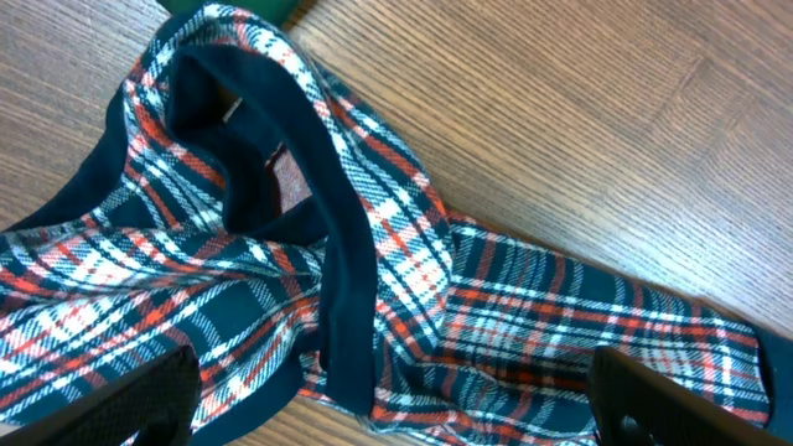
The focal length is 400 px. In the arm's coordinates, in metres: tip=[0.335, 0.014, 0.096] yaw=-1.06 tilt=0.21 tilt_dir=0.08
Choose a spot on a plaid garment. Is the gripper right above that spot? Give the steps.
Plaid garment: at (130, 280)
Where the gripper would land: (376, 234)
Gap right in the image ≈ -0.097 m
Gap up in the image ≈ -0.005 m
Image right, in the arm's axes = (cos(yaw), sin(yaw)) = (cos(-1.06), sin(-1.06)) = (0.489, -0.872)
Image up, in the arm's axes = (-sin(yaw), cos(yaw)) = (0.872, 0.489)
Move = gap right · image right + gap up · image up = -0.097 · (0.489, -0.872) + (-0.005) · (0.872, 0.489) = (-0.052, 0.082) m
Goal = tip + move = (0.335, 0.014) + (-0.052, 0.082) = (0.283, 0.096) m
Distance to move = √((-0.052)² + 0.082²) = 0.097 m
Lined up (within 0.02 m)? 0.097 ≥ 0.02, so no
